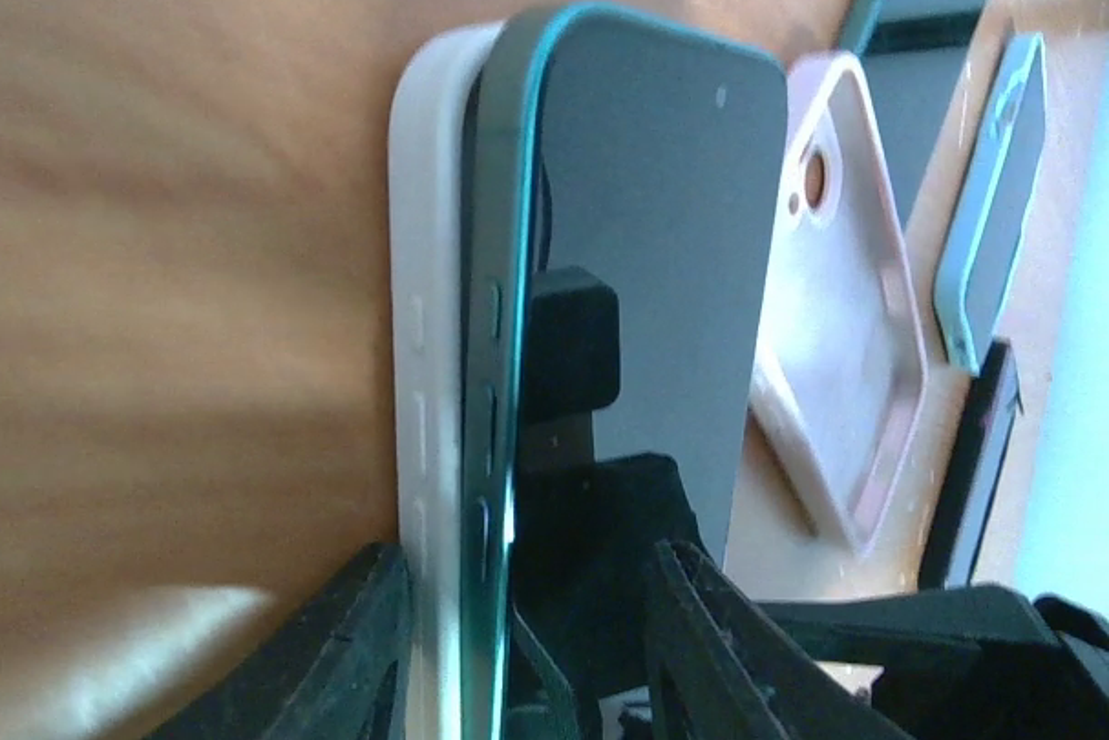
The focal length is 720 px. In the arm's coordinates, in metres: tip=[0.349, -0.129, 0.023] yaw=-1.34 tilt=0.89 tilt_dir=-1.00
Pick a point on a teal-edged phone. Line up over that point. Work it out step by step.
Teal-edged phone: at (627, 139)
Spot straight below the gripper: (528, 587)
Offset right in the picture ≈ 0.014 m
Offset up in the picture ≈ 0.058 m
Picture right, in the arm's axes = (cos(yaw), sin(yaw)) = (cos(-1.34), sin(-1.34)) = (0.229, -0.973)
Picture up, in the arm's axes = (-sin(yaw), cos(yaw)) = (0.973, 0.229)
Move = offset right × picture right + offset up × picture up = 0.014 × (0.229, -0.973) + 0.058 × (0.973, 0.229) = (0.060, 0.000) m
New position = tip + move = (0.349, -0.129) + (0.060, 0.000) = (0.409, -0.129) m
Length of the move = √(0.060² + 0.000²) = 0.060 m
Lined up before moving (within 0.02 m)? 0.060 ≥ 0.02, so no
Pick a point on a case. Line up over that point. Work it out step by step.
Case: at (839, 379)
Spot straight below the gripper: (528, 587)
Offset right in the picture ≈ 0.154 m
Offset up in the picture ≈ -0.002 m
Picture right, in the arm's axes = (cos(yaw), sin(yaw)) = (cos(-1.34), sin(-1.34)) = (0.229, -0.973)
Picture up, in the arm's axes = (-sin(yaw), cos(yaw)) = (0.973, 0.229)
Move = offset right × picture right + offset up × picture up = 0.154 × (0.229, -0.973) + (-0.002) × (0.973, 0.229) = (0.033, -0.150) m
New position = tip + move = (0.349, -0.129) + (0.033, -0.150) = (0.382, -0.279) m
Length of the move = √(0.033² + (-0.150)²) = 0.154 m
Lined up before moving (within 0.02 m)? 0.154 ≥ 0.02, so no
